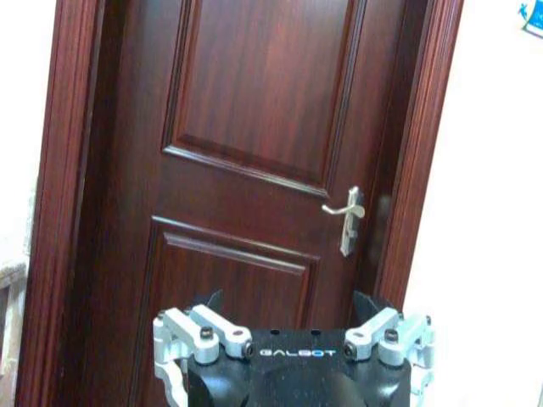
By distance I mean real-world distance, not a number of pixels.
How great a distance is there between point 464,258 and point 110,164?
901 mm

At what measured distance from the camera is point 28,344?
561 millimetres

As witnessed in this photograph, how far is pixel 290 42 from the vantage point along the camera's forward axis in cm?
69.8

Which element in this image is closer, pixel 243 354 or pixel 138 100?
pixel 243 354

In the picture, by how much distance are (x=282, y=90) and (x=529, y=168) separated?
663 mm

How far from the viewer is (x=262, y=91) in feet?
2.288

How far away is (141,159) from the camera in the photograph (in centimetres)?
67.0

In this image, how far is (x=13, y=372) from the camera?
1.889 ft

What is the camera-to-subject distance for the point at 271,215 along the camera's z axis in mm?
723

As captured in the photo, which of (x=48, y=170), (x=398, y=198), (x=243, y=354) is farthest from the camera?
(x=398, y=198)

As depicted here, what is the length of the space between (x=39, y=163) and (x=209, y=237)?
14.32 inches

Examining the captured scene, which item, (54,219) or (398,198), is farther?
(398,198)

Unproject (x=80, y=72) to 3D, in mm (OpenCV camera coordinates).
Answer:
(-383, -201, 542)

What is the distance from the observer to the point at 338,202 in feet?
2.439

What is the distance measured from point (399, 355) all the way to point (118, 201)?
70.2 centimetres

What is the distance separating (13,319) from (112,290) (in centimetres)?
17.7

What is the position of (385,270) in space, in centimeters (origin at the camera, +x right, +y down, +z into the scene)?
(26.7, 11.2, 65.8)

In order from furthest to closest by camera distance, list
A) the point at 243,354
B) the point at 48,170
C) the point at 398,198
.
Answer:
the point at 398,198 > the point at 48,170 > the point at 243,354

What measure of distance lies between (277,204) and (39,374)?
1.905 feet

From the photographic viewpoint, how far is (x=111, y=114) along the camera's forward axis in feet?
2.072

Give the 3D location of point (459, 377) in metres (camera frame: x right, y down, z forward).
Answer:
(0.496, 0.341, 0.733)

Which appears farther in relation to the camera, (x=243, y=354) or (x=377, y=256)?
(x=377, y=256)

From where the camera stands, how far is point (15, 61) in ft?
1.775
